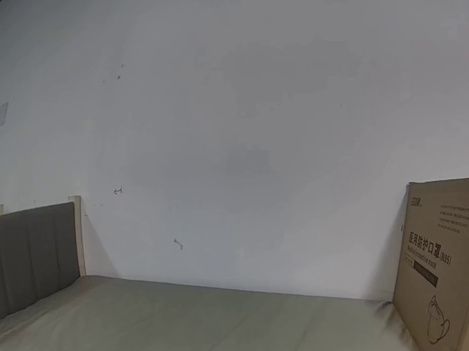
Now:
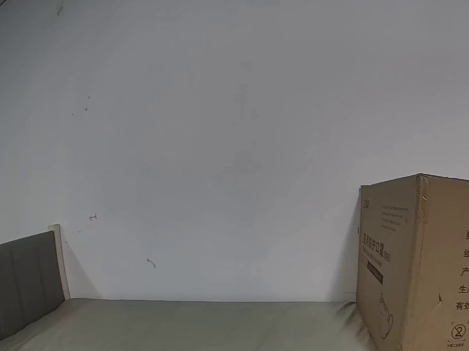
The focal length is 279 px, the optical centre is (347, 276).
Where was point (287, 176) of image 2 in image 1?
[333, 165]
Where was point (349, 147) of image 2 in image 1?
[399, 141]
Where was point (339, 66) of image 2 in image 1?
[394, 58]
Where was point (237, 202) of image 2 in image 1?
[278, 188]
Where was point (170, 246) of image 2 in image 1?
[200, 228]
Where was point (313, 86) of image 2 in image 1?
[367, 75]
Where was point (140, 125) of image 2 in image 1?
[177, 98]
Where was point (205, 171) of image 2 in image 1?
[246, 152]
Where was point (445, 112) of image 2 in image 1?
out of view
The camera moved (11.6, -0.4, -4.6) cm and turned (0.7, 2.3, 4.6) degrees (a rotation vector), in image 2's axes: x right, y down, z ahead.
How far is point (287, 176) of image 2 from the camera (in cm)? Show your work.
In image 1: (333, 165)
Lens distortion: too large to triangulate
Depth by eye ≈ 106.7 cm
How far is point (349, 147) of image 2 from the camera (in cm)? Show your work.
In image 1: (399, 141)
Lens distortion: too large to triangulate
Depth by eye ≈ 107.0 cm
